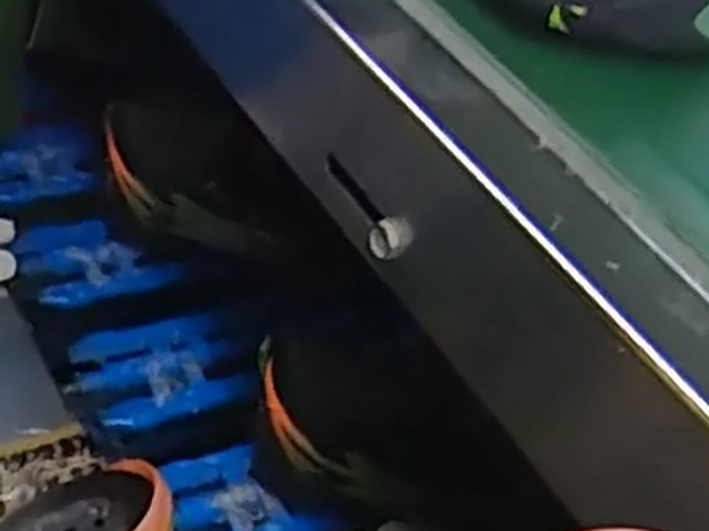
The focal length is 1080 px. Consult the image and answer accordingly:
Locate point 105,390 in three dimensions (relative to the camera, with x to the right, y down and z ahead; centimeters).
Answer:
(-18.8, 9.5, 80.4)

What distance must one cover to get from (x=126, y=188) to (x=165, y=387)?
17.1cm

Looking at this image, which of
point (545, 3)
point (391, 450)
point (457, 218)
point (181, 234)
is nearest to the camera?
point (545, 3)

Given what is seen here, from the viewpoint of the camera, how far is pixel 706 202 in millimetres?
405

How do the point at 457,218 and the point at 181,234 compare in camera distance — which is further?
the point at 181,234

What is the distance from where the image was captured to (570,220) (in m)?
0.37

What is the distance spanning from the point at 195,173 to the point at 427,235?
0.976 ft

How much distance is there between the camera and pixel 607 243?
1.193ft

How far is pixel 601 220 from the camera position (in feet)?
1.22

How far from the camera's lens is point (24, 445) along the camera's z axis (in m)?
0.71

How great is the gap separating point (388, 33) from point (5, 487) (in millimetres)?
416

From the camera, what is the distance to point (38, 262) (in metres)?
0.89

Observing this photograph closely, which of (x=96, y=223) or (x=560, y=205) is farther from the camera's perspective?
(x=96, y=223)

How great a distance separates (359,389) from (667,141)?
0.31 metres

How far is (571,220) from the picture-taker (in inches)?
14.63

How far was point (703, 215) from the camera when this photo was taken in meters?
0.40

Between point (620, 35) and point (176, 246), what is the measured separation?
533mm

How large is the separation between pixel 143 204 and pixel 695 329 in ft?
1.96

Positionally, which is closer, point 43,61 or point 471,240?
point 471,240

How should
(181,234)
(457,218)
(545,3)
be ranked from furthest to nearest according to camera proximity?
1. (181,234)
2. (457,218)
3. (545,3)

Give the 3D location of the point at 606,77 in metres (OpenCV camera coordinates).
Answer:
(0.106, -0.078, 0.474)

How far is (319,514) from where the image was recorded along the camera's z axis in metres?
0.76

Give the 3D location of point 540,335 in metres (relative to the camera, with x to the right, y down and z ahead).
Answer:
(0.105, 0.041, 0.623)
